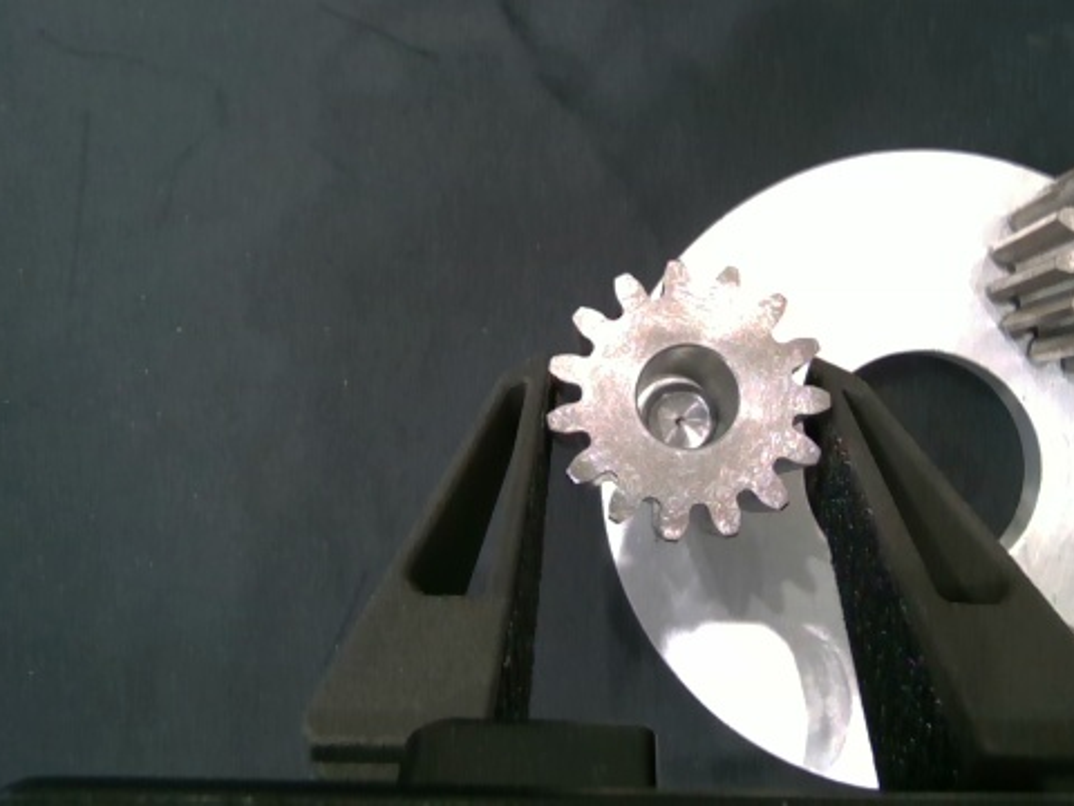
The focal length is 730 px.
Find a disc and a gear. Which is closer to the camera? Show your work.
Disc: at (864, 238), depth ≈ 15.7 cm
Gear: at (690, 406), depth ≈ 11.4 cm
Compare the depths: 11.4 < 15.7
Answer: gear
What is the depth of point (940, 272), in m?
0.156
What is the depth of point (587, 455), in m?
0.102
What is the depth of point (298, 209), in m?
0.172
